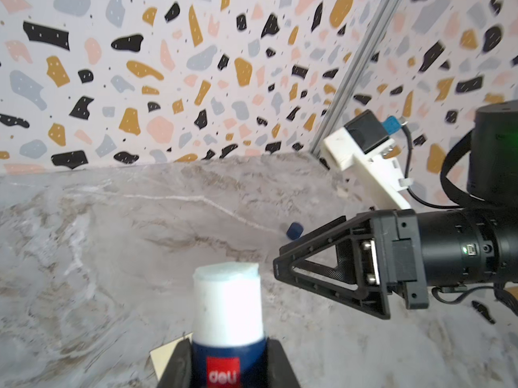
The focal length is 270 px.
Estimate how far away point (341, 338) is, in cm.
39.7
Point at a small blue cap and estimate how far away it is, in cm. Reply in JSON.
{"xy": [297, 226], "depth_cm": 50.9}
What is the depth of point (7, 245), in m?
0.356
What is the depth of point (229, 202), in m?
0.541
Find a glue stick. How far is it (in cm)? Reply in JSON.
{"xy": [227, 332], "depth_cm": 8.3}
